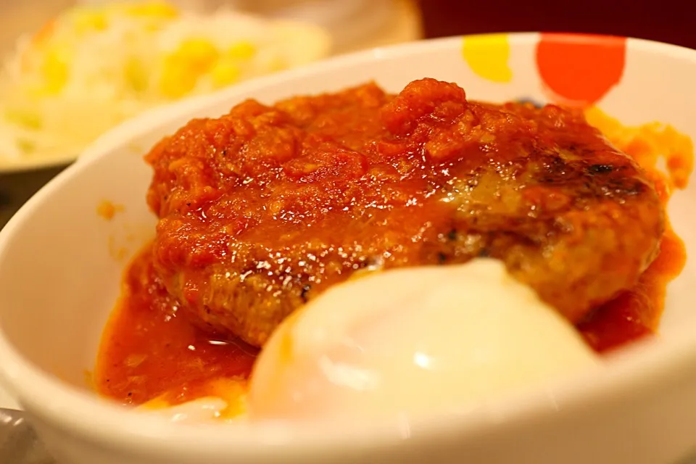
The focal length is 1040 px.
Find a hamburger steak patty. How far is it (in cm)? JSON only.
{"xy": [393, 202], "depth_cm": 20.9}
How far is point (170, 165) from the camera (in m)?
0.237
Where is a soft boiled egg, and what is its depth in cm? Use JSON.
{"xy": [412, 346], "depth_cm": 17.5}
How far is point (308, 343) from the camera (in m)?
0.179
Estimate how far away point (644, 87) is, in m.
0.257
